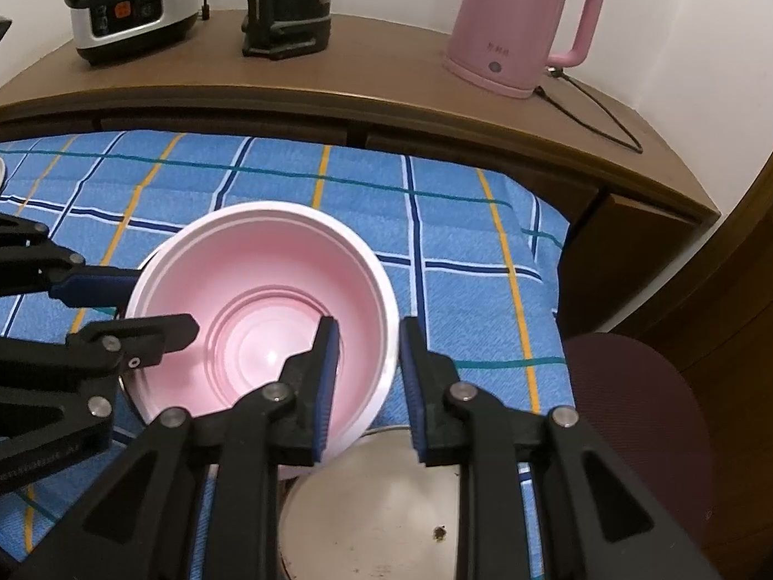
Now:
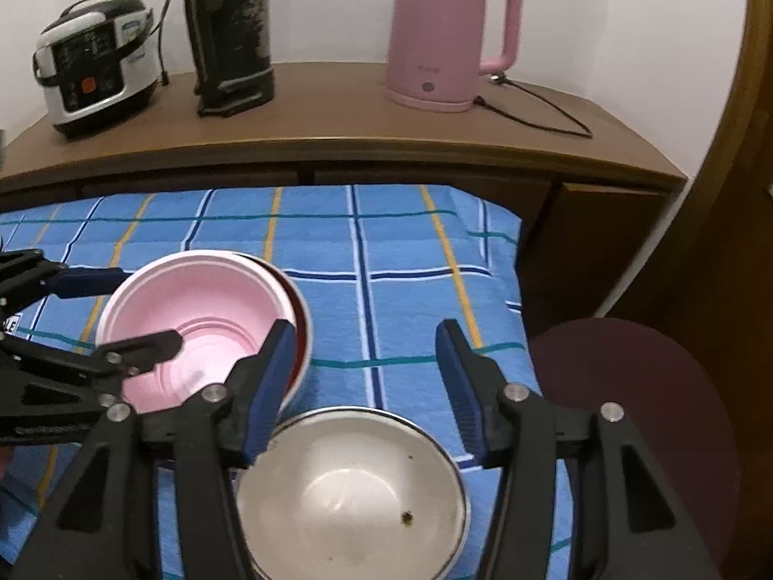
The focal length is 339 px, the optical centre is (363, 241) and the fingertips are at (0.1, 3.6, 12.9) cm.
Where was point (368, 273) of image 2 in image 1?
[423, 260]
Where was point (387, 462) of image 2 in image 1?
[430, 476]
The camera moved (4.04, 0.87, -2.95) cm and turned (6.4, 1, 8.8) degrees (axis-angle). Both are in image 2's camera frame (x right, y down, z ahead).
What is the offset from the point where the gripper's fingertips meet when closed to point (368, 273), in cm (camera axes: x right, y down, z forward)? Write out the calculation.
In image 1: (423, 260)
Lens distortion: small
Without the rotation = (423, 260) rotated by (-6.4, -1, -8.8) degrees = (423, 289)
Parallax in x = 423 - 368 = 55 px
Pixels from centre = 423 - 363 = 60 px
Depth = (focal length * move right - pixels from centre * move ahead) / parallax = (339 * 4.04 - 60 * (-2.95)) / 55 = (1369.56 - (-177)) / 55 = 1546.56 / 55 = 28.1 cm
Right of the camera = (x - centre x) * depth / focal length = (368 - 363) * 28.1 / 339 = 0.4 cm
Down from the camera = (y - centre y) * depth / focal length = (273 - 241) * 28.1 / 339 = 2.7 cm
Offset = (right, down, depth) - fingertips = (0.4, 2.7, 28.1) - (0.1, 3.6, 12.9) = (0.3, -0.9, 15.2) cm
Is that point where the fingertips would close? no
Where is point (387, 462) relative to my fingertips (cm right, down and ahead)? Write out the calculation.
In image 1: (430, 476)
Lens distortion: too large to triangulate
Depth by eye: about 16.4 cm
Right of the camera: about 1.4 cm
Down from the camera: about 12.7 cm
Offset = (right, down, depth) - fingertips = (1.4, 12.7, 16.4) - (0.1, 3.6, 12.9) = (1.3, 9.1, 3.5) cm
Is that point where the fingertips would close? no
